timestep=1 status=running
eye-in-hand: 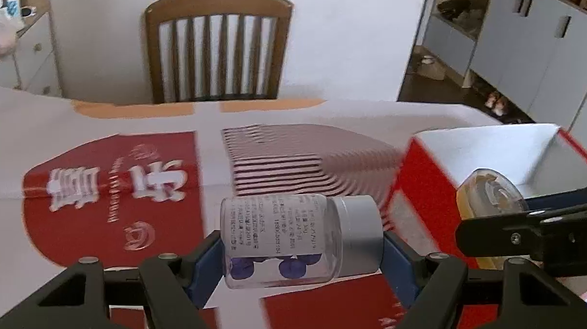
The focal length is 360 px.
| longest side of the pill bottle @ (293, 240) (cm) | 6.3 |
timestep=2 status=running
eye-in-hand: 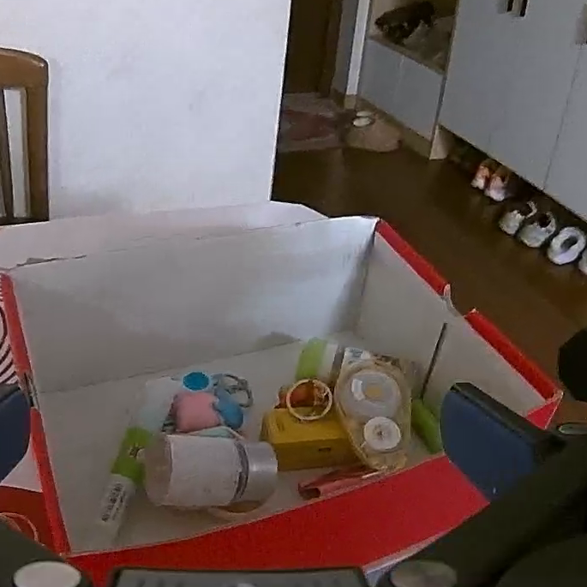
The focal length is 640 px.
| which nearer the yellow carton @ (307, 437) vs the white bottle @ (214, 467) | white bottle |
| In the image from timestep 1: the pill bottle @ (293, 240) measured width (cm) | 3.9 |
